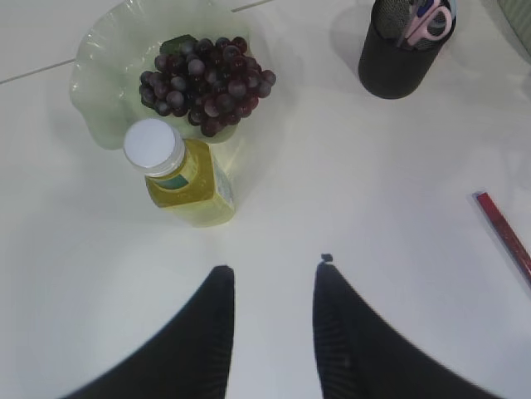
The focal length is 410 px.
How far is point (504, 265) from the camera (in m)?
0.44
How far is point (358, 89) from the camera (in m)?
0.51
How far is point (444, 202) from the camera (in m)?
0.46
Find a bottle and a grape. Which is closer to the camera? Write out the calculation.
Bottle: pixel (187, 183), depth ≈ 34.0 cm
Grape: pixel (236, 86), depth ≈ 41.2 cm
Comparison: 34.0 < 41.2
Answer: bottle
